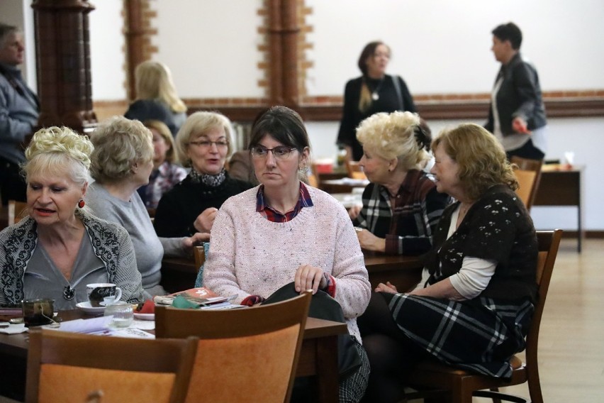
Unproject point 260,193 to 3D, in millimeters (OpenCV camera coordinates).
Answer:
(-139, -27, 6437)

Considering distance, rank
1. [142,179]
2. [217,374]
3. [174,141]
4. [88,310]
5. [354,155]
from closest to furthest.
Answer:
[217,374] → [88,310] → [142,179] → [174,141] → [354,155]

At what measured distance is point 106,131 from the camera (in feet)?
25.2

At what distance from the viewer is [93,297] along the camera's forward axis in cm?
565

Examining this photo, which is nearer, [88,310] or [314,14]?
[88,310]

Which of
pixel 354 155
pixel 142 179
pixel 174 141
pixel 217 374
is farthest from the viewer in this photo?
pixel 354 155

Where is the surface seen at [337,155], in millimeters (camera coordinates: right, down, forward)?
(313, -406, 16824)

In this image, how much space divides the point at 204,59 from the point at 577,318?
300 inches

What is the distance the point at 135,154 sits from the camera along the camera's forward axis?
25.0 ft

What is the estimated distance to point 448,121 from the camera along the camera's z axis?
1774 cm

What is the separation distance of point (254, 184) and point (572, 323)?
11.1 feet

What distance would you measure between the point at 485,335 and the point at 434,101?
1145 cm

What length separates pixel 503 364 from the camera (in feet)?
20.9

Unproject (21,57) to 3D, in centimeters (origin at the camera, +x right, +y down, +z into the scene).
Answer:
(-176, -90, 1207)

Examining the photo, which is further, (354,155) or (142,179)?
(354,155)

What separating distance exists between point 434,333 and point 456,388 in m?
0.24

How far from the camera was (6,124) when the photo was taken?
1117 centimetres

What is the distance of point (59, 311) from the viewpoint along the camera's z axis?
5767mm

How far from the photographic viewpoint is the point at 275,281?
6.20 metres

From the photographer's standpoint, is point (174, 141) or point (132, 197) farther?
point (174, 141)

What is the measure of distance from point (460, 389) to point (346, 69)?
11956 millimetres

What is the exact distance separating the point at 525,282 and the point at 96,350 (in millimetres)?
2792

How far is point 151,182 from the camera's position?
1093 centimetres
